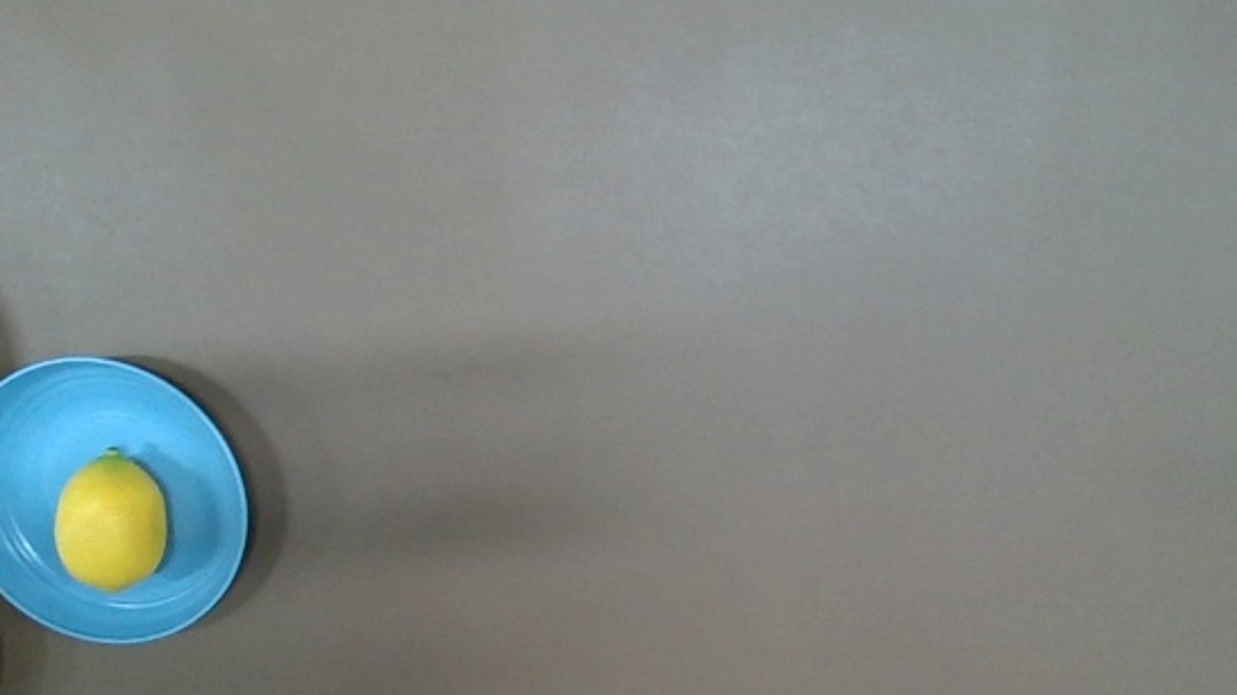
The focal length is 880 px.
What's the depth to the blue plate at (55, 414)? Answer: 579 mm
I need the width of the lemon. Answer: 76 mm
